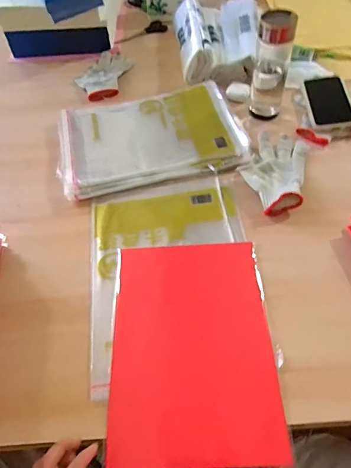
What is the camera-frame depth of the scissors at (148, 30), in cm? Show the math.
Edges: (115, 41), (168, 28)
Real size parallel to the image plane ≈ 14.9 cm
Size in pixels = √((168 - 115)² + (41 - 28)²) = 55 px
Focal length ≈ 360 px
Distance from the camera = focal length × real size / size in pixels = 360 × 14.9 / 55 = 97.5 cm
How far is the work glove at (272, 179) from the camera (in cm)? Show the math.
Edges: (265, 131), (266, 215)
Real size parallel to the image plane ≈ 14.9 cm
Size in pixels = √((266 - 265)² + (215 - 131)²) = 84 px
Distance from the camera = focal length × real size / size in pixels = 360 × 14.9 / 84 = 63.9 cm
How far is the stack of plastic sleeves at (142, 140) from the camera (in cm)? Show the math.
Edges: (57, 171), (246, 134)
Real size parallel to the image plane ≈ 38.5 cm
Size in pixels = √((246 - 57)² + (171 - 134)²) = 193 px
Distance from the camera = focal length × real size / size in pixels = 360 × 38.5 / 193 = 71.8 cm
